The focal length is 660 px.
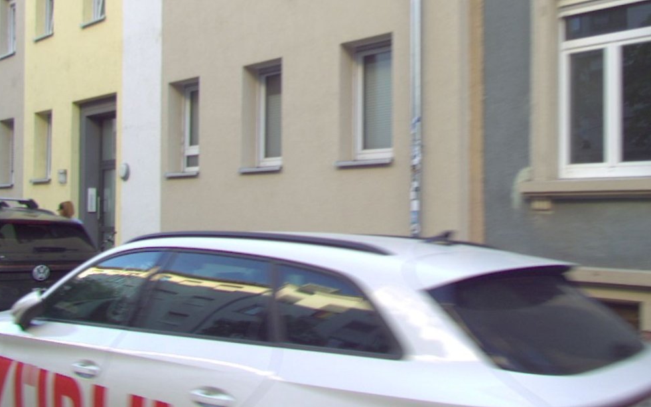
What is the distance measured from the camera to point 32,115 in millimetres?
13707

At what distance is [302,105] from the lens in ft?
27.1

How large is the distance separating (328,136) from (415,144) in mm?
1312

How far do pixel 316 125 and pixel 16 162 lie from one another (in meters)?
8.84

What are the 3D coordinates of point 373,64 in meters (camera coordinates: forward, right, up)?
(8.10, 0.60, 1.66)

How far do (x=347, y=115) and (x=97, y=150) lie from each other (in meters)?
6.49

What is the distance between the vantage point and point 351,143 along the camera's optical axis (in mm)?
7888

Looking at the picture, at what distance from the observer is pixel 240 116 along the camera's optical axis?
9069 millimetres

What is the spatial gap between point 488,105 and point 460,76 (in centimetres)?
41

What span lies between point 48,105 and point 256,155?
618 centimetres

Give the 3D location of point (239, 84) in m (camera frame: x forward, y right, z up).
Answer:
(9.08, -1.16, 1.57)

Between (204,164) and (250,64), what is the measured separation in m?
1.63

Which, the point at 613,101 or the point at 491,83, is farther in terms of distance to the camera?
the point at 491,83

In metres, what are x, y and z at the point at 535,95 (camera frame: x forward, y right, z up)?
(6.24, 2.02, 1.00)

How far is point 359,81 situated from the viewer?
26.1 ft

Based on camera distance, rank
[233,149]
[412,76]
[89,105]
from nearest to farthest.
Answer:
1. [412,76]
2. [233,149]
3. [89,105]

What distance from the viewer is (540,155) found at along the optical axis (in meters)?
6.21

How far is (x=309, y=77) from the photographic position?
8.18 metres

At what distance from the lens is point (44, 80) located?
13.4 meters

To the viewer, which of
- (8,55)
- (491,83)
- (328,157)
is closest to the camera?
(491,83)

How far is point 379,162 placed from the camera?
744 cm

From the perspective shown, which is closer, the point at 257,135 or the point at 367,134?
the point at 367,134

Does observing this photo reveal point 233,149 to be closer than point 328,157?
No
